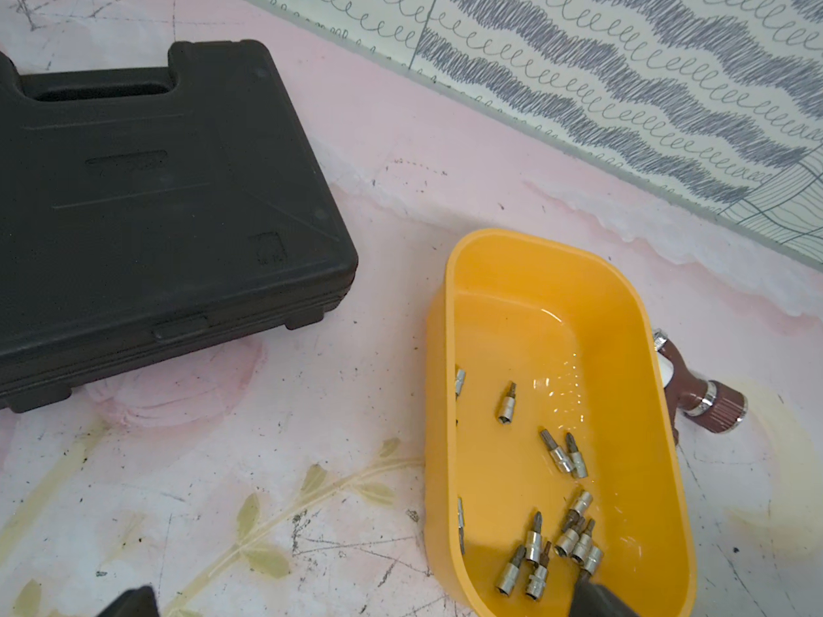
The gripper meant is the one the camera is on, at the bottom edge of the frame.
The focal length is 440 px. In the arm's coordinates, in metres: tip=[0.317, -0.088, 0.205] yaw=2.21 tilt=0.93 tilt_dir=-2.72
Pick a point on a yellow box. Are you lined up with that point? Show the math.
Yellow box: pixel (535, 312)
Spot straight below the gripper: (278, 592)
Offset right in the picture ≈ 0.200 m
Offset up in the picture ≈ 0.199 m
Picture right, in the arm's axes = (cos(yaw), sin(yaw)) = (cos(2.21), sin(2.21)) = (-0.597, 0.803)
Picture up, in the arm's axes = (-sin(yaw), cos(yaw)) = (-0.803, -0.597)
Move = offset right × picture right + offset up × picture up = 0.200 × (-0.597, 0.803) + 0.199 × (-0.803, -0.597) = (-0.279, 0.042) m
Target = tip + move = (0.317, -0.088) + (-0.279, 0.042) = (0.038, -0.046) m
Length of the move = √((-0.279)² + 0.042²) = 0.282 m
Lined up (within 0.02 m)? 0.282 ≥ 0.02, so no
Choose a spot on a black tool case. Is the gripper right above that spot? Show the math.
Black tool case: pixel (112, 219)
Spot straight below the gripper: (278, 592)
Offset right in the picture ≈ -0.108 m
Offset up in the picture ≈ 0.173 m
Picture right, in the arm's axes = (cos(yaw), sin(yaw)) = (cos(2.21), sin(2.21)) = (-0.597, 0.803)
Picture up, in the arm's axes = (-sin(yaw), cos(yaw)) = (-0.803, -0.597)
Move = offset right × picture right + offset up × picture up = -0.108 × (-0.597, 0.803) + 0.173 × (-0.803, -0.597) = (-0.074, -0.190) m
Target = tip + move = (0.317, -0.088) + (-0.074, -0.190) = (0.243, -0.278) m
Length of the move = √((-0.074)² + (-0.190)²) = 0.204 m
Lined up (within 0.02 m)? 0.204 ≥ 0.02, so no
